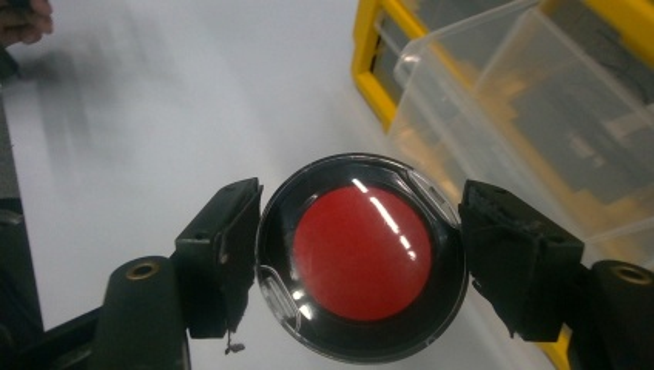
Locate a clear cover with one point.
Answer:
(361, 258)

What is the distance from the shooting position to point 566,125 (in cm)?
17.1

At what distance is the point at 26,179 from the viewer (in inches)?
12.14

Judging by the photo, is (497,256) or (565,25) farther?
(565,25)

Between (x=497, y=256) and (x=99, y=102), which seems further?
(x=99, y=102)

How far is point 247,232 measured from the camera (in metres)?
0.08

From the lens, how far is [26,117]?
0.34m

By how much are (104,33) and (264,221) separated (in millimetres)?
433

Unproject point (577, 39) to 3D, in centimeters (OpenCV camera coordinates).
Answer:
(13.1, -7.6, 17.3)

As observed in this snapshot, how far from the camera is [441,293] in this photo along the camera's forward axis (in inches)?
3.00

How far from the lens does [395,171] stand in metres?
0.09

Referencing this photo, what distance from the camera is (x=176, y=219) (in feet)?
0.99

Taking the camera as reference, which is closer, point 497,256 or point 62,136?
point 497,256

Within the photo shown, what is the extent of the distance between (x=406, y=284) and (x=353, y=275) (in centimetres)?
1.2

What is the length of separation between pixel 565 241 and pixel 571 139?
13.7 cm

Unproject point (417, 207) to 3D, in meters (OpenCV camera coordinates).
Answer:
(0.024, 0.006, 0.086)

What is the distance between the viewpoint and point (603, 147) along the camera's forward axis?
159mm
